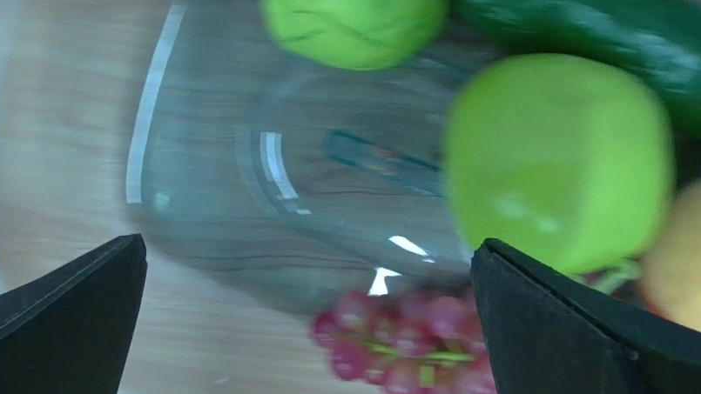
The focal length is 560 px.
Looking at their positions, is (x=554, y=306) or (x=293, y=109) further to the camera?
(x=293, y=109)

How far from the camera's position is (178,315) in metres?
0.291

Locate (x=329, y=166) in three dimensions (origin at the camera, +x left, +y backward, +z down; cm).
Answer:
(1.1, -27.1, -1.5)

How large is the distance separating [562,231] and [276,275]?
14.3cm

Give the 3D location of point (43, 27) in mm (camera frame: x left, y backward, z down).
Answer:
(152, -263, -84)

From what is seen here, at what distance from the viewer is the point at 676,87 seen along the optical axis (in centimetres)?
20.8

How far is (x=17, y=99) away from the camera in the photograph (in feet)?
0.889

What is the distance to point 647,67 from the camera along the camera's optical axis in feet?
0.675

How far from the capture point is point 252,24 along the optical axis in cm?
25.8

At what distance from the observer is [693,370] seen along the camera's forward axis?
6.8 cm

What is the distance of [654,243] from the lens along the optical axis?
8.08 inches

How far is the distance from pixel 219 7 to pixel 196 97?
0.145ft

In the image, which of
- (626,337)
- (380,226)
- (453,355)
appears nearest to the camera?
(626,337)

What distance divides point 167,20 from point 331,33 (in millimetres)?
103

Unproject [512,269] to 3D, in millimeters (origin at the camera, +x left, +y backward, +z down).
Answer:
(-35, -124, 15)

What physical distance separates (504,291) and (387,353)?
140 mm

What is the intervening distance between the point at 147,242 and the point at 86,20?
11.4 centimetres

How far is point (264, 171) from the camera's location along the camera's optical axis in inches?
10.74

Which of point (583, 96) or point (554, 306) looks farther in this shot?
point (583, 96)

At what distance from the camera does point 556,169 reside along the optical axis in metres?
0.192

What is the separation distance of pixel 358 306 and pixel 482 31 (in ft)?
0.433

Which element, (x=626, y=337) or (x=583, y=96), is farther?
(x=583, y=96)

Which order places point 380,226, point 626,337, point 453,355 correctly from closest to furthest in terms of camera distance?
point 626,337 → point 453,355 → point 380,226
